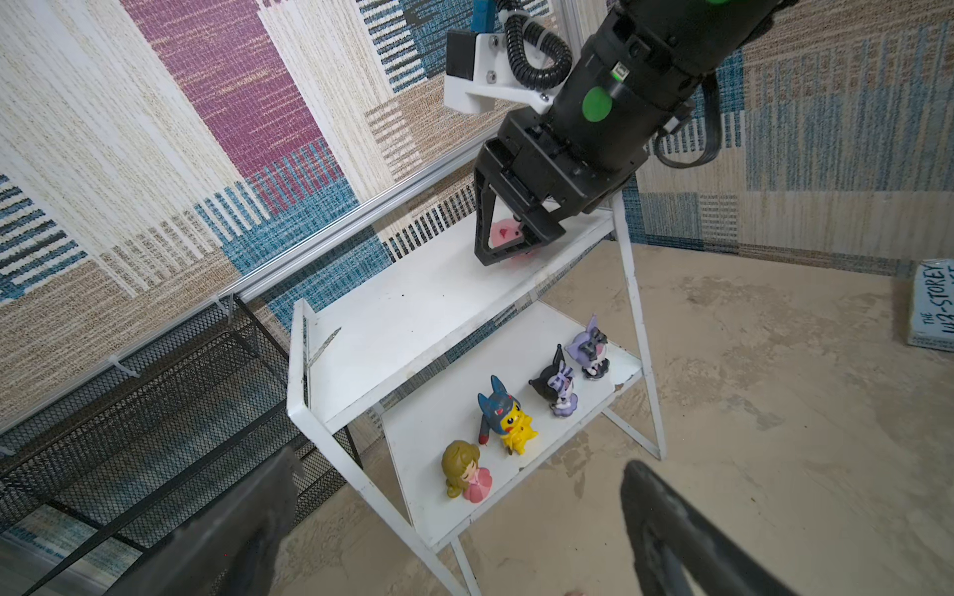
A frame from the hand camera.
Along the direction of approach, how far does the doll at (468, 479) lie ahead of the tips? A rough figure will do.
Something like 15 cm.
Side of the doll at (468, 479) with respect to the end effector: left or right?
It's right for the doll at (468, 479).
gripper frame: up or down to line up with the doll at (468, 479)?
The gripper should go down.
